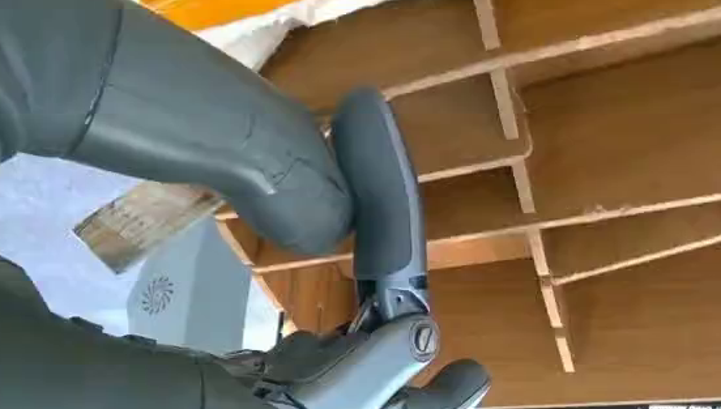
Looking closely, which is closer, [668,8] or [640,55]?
[668,8]

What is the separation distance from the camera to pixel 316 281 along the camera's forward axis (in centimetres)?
24.1

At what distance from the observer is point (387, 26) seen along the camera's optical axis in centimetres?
15.6

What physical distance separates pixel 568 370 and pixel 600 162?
86mm

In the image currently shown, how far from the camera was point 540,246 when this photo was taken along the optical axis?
0.171 meters

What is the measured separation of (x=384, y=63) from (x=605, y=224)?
0.086 meters

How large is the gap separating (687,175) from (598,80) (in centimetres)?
4.3

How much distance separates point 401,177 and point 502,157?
0.127 feet

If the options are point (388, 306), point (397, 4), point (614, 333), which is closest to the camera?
point (388, 306)

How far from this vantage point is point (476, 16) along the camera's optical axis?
14.5 cm

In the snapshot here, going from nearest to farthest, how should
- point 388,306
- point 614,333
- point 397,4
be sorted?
1. point 388,306
2. point 397,4
3. point 614,333

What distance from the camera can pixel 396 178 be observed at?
0.410 feet

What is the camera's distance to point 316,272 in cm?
24.2

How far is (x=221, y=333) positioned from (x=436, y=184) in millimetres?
1199

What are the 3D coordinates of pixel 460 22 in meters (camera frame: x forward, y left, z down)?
(0.146, -0.025, -0.046)

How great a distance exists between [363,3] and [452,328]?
141 millimetres

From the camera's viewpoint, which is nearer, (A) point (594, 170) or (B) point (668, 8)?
(B) point (668, 8)

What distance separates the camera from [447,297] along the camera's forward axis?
0.805 feet

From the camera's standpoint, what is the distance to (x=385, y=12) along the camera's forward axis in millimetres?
159

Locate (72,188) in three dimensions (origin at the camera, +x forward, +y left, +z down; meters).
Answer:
(1.964, 0.994, -0.052)

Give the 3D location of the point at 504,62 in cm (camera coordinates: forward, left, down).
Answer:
(13.7, -3.4, -3.4)

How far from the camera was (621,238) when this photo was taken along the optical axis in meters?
0.171
